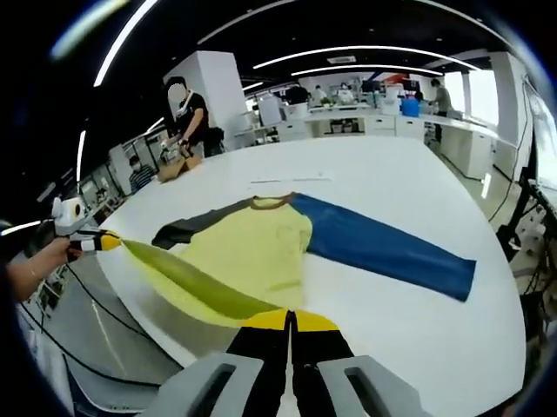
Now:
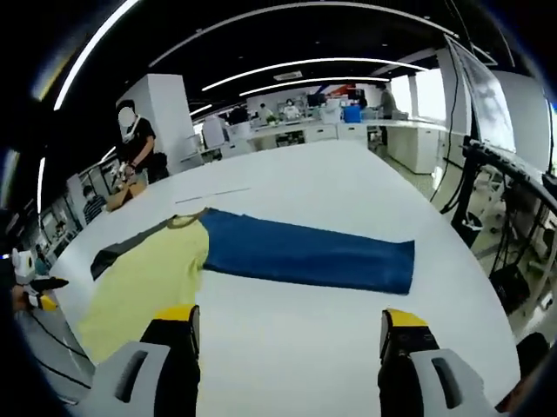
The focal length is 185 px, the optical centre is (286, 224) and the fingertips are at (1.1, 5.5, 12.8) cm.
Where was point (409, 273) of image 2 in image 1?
[468, 286]
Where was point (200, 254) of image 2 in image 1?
[302, 238]
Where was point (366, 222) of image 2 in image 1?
[432, 228]
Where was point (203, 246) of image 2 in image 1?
[303, 230]
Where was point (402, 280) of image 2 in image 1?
[462, 290]
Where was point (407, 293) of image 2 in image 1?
[464, 301]
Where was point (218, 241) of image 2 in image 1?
[319, 227]
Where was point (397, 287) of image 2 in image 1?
[457, 295]
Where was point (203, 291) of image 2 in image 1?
[308, 274]
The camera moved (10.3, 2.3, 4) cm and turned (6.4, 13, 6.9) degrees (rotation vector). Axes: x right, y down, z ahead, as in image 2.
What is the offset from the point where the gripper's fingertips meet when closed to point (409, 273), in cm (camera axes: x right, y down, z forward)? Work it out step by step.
Same point in image 1: (468, 286)
Lens distortion: too large to triangulate
Depth: about 18.7 cm
Right of the camera: about 15.3 cm
Down from the camera: about 6.1 cm
From the fingertips = (right, down, depth) - fingertips = (15.3, 6.1, 18.7) - (1.1, 5.5, 12.8) = (14.2, 0.6, 5.9) cm
Is that point where the fingertips would close? no
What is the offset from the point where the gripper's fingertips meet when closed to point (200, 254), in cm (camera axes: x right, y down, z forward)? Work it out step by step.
Same point in image 1: (302, 238)
Lens distortion: too large to triangulate
Depth: about 29.0 cm
Right of the camera: about -14.8 cm
Down from the camera: about 5.1 cm
From the fingertips = (right, down, depth) - fingertips = (-14.8, 5.1, 29.0) - (1.1, 5.5, 12.8) = (-15.9, -0.4, 16.2) cm
Is that point where the fingertips would close? no
